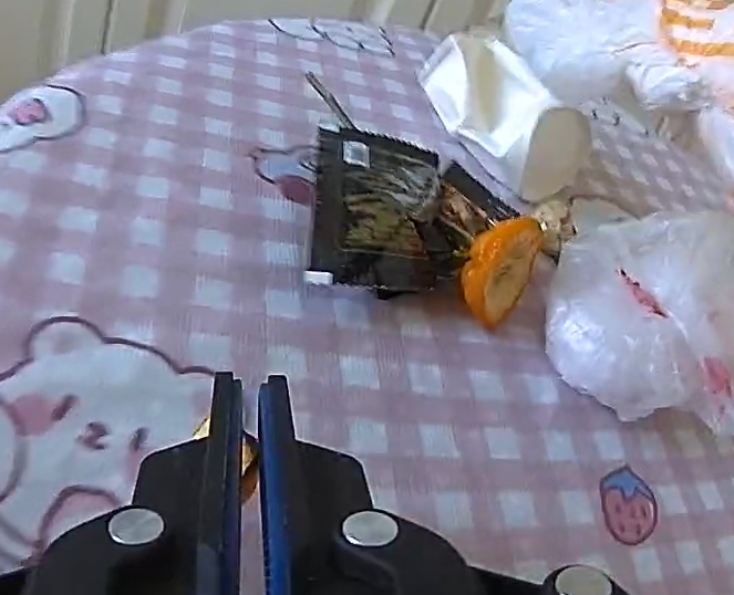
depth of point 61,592 About 65mm.
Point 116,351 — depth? About 190mm.
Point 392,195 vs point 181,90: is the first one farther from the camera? No.
